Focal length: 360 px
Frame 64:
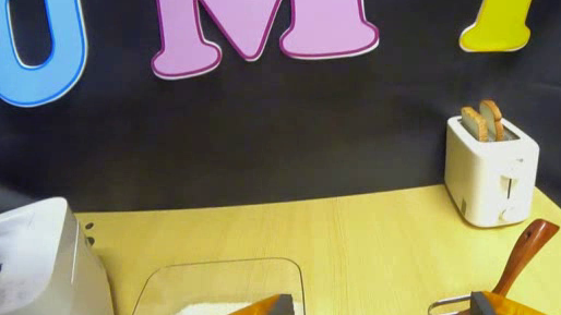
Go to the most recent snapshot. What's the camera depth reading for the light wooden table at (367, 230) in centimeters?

~59.6 cm

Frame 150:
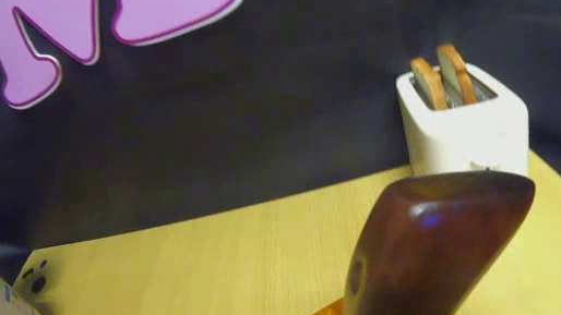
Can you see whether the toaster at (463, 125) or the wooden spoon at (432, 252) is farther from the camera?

The toaster

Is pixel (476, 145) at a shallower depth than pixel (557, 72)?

Yes

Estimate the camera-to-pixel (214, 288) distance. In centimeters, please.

~44.3 cm

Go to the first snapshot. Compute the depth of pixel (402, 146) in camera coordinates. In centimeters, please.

~63.3 cm

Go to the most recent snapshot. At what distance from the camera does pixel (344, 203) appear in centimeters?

~51.0 cm

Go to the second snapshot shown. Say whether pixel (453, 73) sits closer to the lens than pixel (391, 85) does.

Yes

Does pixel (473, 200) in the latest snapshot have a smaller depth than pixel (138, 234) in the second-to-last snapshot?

Yes

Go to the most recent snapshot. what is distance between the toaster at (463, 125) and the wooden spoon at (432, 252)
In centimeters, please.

~29.0 cm

